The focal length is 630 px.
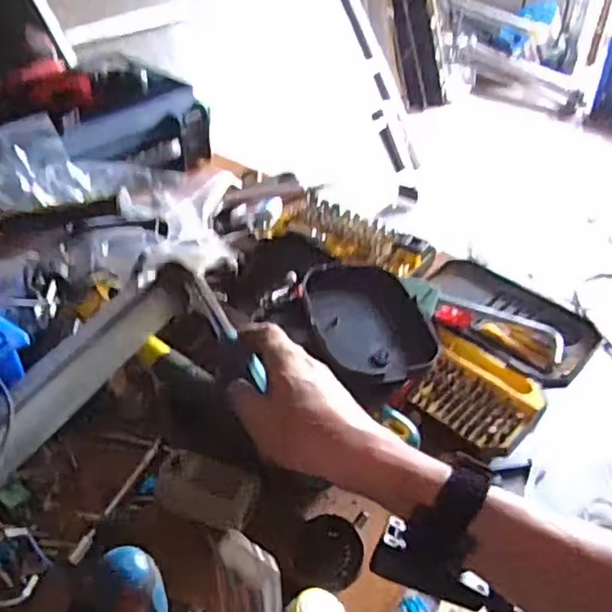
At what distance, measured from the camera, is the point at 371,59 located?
2490 millimetres

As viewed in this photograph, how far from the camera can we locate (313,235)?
75.5 cm

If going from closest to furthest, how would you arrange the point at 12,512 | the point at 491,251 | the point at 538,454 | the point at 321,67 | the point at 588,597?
1. the point at 588,597
2. the point at 12,512
3. the point at 538,454
4. the point at 491,251
5. the point at 321,67

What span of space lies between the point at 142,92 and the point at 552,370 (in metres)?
0.63

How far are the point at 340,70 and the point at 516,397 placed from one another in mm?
2159

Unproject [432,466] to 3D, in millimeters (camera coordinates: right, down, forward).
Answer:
(71, 90, 352)

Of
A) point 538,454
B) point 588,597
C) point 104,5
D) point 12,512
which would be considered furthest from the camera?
point 104,5

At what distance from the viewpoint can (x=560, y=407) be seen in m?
1.57

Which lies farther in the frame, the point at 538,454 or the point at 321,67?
the point at 321,67

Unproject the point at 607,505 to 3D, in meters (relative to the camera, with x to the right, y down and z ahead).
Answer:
(0.649, 0.429, 1.350)

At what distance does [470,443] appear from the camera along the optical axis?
0.55 metres

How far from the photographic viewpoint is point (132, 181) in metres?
0.77

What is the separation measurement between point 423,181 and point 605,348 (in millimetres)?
981

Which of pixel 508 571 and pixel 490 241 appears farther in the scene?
pixel 490 241

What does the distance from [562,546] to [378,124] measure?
2.35 meters

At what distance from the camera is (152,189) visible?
780mm

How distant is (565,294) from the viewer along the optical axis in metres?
2.08

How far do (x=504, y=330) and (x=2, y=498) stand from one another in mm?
495

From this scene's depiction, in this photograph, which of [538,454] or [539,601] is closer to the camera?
[539,601]

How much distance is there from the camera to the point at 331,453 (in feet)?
1.22

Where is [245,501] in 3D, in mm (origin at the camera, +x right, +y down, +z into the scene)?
(-47, 150, 482)

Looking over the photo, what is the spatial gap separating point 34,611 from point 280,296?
1.099 feet

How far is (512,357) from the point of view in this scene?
62.2 cm
